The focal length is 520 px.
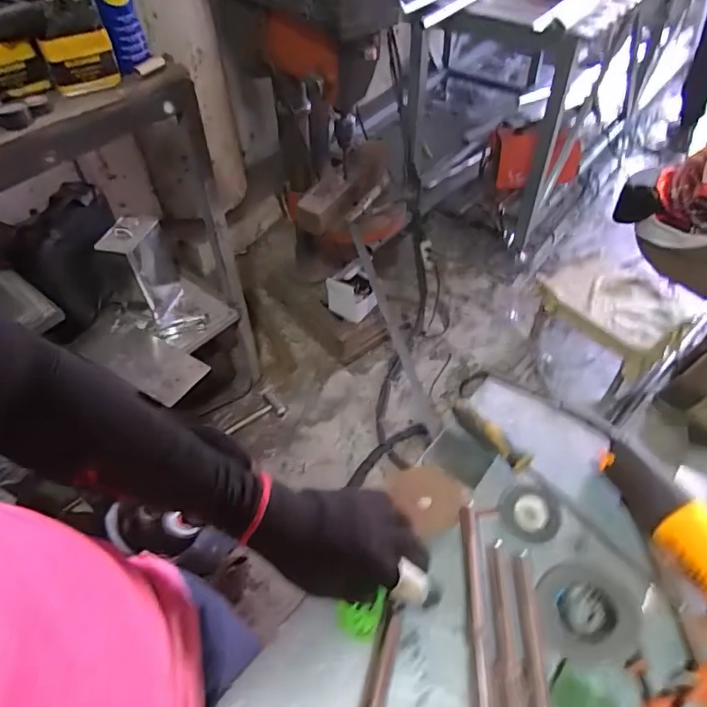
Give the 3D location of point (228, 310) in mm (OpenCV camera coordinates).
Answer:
(-353, -121, 1480)

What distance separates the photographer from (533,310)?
2077 mm

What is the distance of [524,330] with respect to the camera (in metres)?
2.083

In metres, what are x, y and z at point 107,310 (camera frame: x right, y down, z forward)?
(-0.706, -0.123, 1.506)

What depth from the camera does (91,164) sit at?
194.1 centimetres

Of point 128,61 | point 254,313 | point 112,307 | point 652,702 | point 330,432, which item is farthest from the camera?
point 254,313

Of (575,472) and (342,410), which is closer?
(575,472)

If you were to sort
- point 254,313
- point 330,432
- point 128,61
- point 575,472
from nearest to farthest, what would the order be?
1. point 575,472
2. point 128,61
3. point 330,432
4. point 254,313

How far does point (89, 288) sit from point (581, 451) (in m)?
1.309

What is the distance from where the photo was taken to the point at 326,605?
0.534m

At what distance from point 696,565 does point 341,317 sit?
1531 millimetres

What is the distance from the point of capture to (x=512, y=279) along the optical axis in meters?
2.216

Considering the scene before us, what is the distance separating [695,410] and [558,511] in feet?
4.435

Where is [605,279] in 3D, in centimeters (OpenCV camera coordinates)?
(86.4, -25.4, 179.2)

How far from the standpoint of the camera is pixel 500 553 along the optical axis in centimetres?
55.1

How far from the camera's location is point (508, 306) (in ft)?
6.881

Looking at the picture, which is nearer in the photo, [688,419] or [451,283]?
[688,419]

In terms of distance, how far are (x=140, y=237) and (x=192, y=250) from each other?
85.4 cm

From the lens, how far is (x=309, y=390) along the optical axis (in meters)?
1.910

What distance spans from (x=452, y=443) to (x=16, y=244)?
123.1 centimetres

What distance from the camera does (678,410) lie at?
1.704 m

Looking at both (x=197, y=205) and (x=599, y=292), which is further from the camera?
(x=197, y=205)

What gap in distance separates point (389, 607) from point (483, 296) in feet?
5.938
